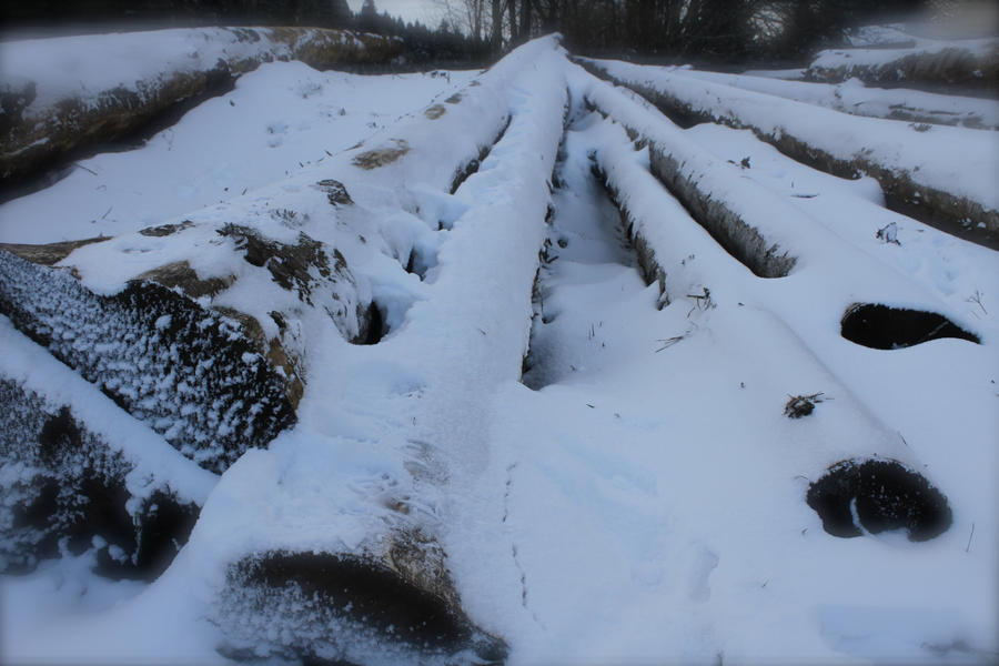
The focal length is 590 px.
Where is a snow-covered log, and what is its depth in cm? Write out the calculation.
Position in the image: (768, 318)
Opposite edges: (605, 121), (931, 537)
Size in the image = sqrt((931 - 605)^2 + (537 - 121)^2) = 529 px
Physical size ≈ 244.8 cm
Depth = focal length * physical size / size in the image = 590 * 244.8 / 529 = 273.0 cm
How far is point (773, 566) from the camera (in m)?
1.928
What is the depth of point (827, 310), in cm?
291.0
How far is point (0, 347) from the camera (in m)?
1.993
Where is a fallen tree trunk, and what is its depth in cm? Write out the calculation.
Position in the image: (708, 189)
Opposite edges: (591, 87), (793, 266)
Size in the image = sqrt((793 - 591)^2 + (266 - 87)^2) = 270 px
Physical size ≈ 204.3 cm
Depth = focal length * physical size / size in the image = 590 * 204.3 / 270 = 446.4 cm
